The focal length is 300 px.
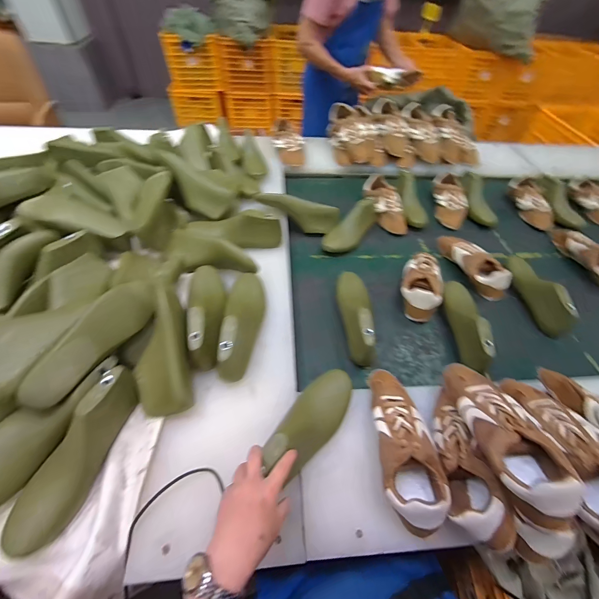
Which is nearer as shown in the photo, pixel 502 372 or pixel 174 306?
pixel 174 306

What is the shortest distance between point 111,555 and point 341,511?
32.5 cm

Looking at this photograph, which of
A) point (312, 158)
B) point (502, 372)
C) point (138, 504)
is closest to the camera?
point (138, 504)

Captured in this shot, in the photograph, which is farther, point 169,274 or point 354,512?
point 169,274

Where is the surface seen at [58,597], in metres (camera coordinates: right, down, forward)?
(-0.287, 0.356, 0.360)

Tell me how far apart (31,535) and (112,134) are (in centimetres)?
112.3

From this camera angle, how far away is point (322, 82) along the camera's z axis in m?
1.40

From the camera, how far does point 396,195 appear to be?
0.99m

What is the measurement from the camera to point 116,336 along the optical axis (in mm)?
527

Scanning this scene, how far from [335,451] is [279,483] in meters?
0.15

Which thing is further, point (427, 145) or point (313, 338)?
point (427, 145)

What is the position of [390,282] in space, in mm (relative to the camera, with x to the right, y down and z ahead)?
(247, -47, 808)

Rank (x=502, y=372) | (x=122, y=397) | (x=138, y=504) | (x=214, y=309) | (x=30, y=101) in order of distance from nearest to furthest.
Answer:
(x=138, y=504), (x=122, y=397), (x=214, y=309), (x=502, y=372), (x=30, y=101)

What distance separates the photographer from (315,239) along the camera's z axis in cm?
90.5

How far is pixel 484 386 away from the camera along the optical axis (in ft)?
1.58

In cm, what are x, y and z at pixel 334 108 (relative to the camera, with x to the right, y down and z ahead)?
(12.8, -70.5, 110.8)

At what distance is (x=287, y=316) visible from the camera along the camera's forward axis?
0.67 m

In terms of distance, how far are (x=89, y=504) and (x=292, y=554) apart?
0.998ft

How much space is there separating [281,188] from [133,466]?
83.6 cm

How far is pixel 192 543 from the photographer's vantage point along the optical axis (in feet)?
1.37

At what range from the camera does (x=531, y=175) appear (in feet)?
3.59

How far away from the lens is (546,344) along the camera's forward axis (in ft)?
2.32

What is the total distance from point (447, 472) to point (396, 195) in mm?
817
